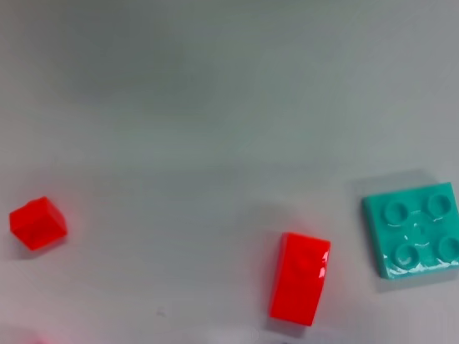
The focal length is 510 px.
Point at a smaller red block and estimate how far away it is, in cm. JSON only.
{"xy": [37, 222], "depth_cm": 19.2}
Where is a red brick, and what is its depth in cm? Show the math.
Pixel: (300, 278)
Edges: (292, 322), (306, 236)
Span in the image = √((306 − 292)² + (322 − 236)²) = 87 px
Physical span ≈ 3.3 cm
Depth = focal length × physical span / span in the image = 510 × 3.3 / 87 = 19.3 cm
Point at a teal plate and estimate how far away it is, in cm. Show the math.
Pixel: (417, 229)
Edges: (407, 189), (424, 273)
Span in the image = √((424 − 407)² + (273 − 189)²) = 86 px
Physical span ≈ 3.1 cm
Depth = focal length × physical span / span in the image = 510 × 3.1 / 86 = 18.4 cm
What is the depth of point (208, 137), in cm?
20.9
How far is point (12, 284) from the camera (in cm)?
20.4
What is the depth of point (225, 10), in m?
0.217
